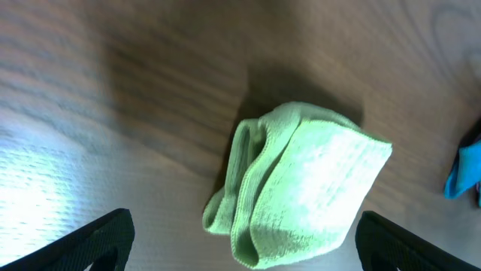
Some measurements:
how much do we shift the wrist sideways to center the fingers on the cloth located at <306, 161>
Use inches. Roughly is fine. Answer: right: 2
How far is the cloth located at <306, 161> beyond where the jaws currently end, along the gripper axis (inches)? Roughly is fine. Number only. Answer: 3
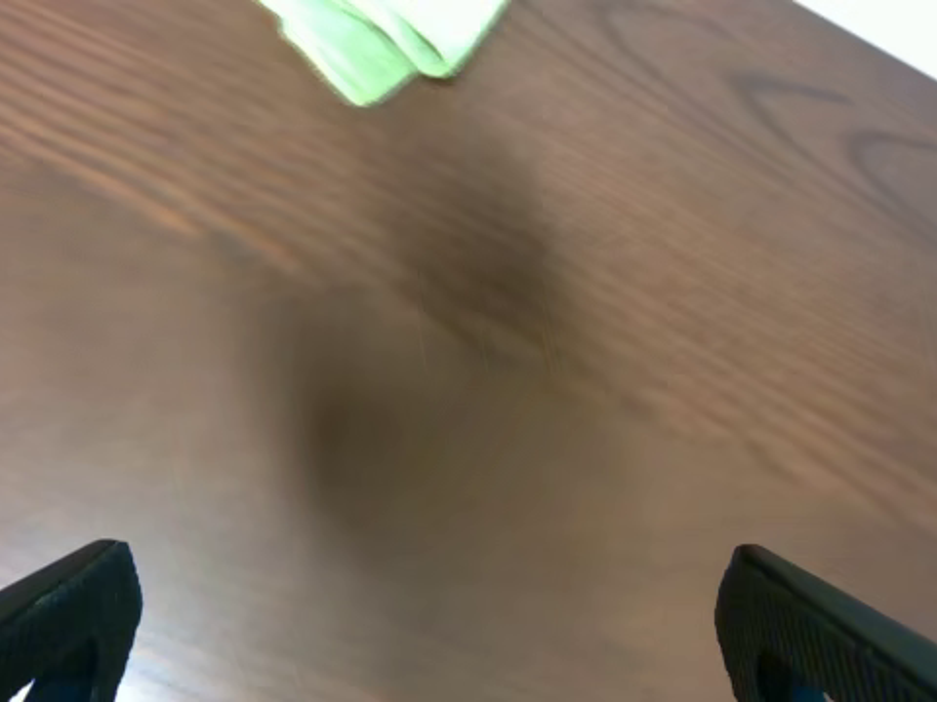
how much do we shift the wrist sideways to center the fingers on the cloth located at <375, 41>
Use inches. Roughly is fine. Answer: left: 1
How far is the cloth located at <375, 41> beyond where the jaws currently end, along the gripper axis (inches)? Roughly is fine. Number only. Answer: 12
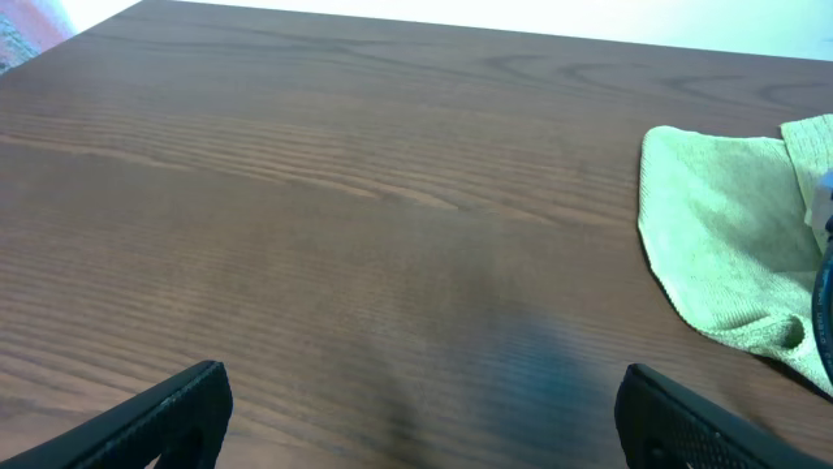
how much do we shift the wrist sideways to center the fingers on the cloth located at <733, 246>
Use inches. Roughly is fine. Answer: right: 9
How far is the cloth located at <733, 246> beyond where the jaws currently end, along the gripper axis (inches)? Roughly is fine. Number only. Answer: 7
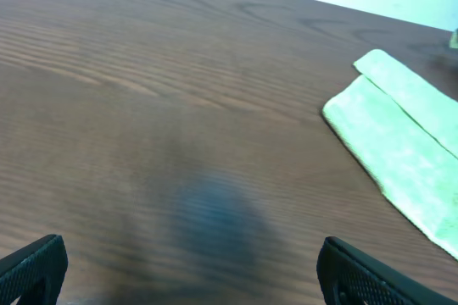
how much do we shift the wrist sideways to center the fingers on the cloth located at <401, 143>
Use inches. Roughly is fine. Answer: right: 10
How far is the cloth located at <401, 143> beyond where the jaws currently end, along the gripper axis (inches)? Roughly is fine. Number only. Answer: 8
